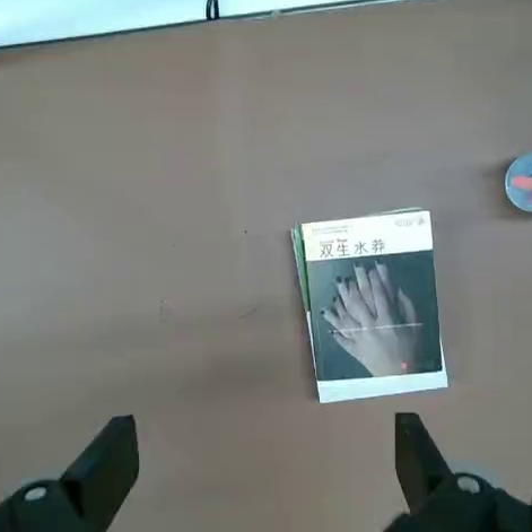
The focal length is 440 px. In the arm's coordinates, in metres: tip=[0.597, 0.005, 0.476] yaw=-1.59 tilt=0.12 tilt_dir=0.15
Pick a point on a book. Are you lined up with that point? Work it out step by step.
Book: at (366, 271)
Where the gripper would land: (296, 300)
Gap right in the picture ~ 0.093 m
Gap up in the picture ~ 0.042 m
Picture right, in the arm's axes = (cos(yaw), sin(yaw)) = (cos(-1.59), sin(-1.59)) = (-0.019, -1.000)
Picture up, in the arm's axes = (-sin(yaw), cos(yaw)) = (1.000, -0.019)
Move = gap right * picture right + gap up * picture up = 0.093 * (-0.019, -1.000) + 0.042 * (1.000, -0.019) = (0.040, -0.094) m
New position = tip + move = (0.597, 0.005) + (0.040, -0.094) = (0.637, -0.089) m
Distance to move = sqrt(0.040**2 + (-0.094)**2) = 0.102 m
Lined up (within 0.02 m)? 0.102 >= 0.02, so no
